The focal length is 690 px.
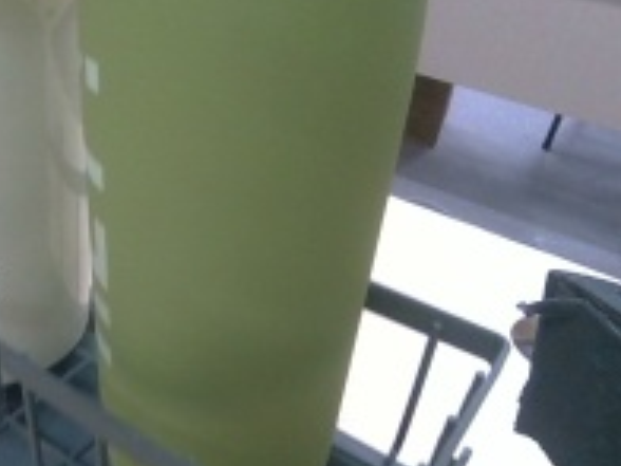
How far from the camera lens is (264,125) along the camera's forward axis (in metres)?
0.122

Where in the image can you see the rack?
(419, 401)

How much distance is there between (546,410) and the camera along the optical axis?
9.8 centimetres

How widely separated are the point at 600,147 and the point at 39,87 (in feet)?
7.576

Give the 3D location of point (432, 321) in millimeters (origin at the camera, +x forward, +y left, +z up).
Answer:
(204, -34, -26)

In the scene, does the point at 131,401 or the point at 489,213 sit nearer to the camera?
the point at 131,401

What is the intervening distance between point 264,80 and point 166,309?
5.5 centimetres

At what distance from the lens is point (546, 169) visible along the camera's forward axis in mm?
2103

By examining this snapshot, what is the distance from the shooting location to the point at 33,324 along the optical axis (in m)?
0.215

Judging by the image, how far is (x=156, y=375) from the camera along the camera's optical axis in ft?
0.513

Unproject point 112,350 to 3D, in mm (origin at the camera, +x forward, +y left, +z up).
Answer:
(164, 49, -29)

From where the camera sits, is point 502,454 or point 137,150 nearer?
point 137,150

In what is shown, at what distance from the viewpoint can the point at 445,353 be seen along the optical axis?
1.155ft

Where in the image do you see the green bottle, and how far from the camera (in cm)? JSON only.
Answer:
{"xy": [245, 179], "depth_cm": 12.7}

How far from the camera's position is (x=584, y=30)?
4.894 feet

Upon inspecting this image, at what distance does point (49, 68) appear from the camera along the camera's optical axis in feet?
0.581

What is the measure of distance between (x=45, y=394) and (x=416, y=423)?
0.617 feet

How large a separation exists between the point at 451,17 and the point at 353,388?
142.3cm

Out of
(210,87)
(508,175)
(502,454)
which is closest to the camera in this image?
(210,87)
